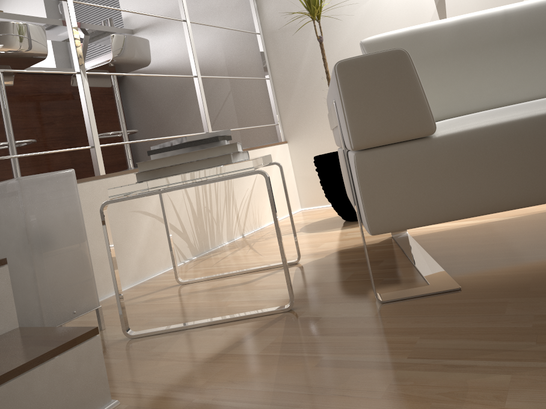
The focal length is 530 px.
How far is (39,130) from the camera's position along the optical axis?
3.27 metres

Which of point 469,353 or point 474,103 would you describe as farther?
point 474,103

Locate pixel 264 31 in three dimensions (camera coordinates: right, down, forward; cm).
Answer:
(-5, -111, 328)

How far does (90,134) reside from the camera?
6.69 ft

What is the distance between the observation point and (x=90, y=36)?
143 inches

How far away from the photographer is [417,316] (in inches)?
46.9

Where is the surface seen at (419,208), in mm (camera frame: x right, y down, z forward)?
(312, 7, 1142)

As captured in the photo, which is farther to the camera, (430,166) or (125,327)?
(125,327)

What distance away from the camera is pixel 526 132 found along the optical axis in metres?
1.10

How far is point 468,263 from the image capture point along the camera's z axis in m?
1.50

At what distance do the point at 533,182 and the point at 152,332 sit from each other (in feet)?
3.27

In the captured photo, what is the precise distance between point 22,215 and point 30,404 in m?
0.63

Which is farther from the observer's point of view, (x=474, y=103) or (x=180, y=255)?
(x=180, y=255)

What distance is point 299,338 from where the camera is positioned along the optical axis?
3.95 feet

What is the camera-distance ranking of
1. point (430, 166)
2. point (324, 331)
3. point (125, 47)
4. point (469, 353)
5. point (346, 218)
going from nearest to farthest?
point (469, 353)
point (430, 166)
point (324, 331)
point (346, 218)
point (125, 47)

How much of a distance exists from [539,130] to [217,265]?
140 centimetres

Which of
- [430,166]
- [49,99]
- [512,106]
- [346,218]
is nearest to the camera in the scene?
[430,166]

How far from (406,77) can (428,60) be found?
0.67 meters

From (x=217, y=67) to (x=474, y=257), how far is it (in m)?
2.43

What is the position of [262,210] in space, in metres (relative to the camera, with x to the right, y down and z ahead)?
(-0.06, 0.03, 3.01)

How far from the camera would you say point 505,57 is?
167 cm

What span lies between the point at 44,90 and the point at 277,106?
1519 mm

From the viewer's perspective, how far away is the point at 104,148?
12.2 feet
